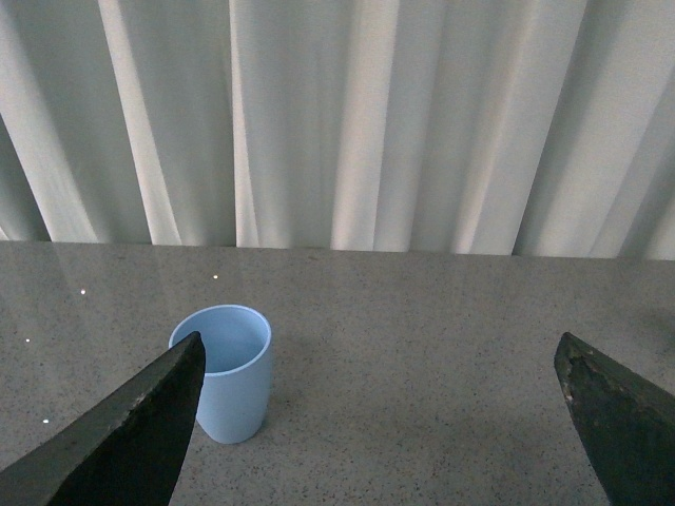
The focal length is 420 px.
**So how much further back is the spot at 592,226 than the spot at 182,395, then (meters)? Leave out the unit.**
0.535

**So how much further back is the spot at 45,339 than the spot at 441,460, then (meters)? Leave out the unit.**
0.105

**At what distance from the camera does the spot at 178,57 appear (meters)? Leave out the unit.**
0.509

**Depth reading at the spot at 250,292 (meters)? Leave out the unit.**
0.553

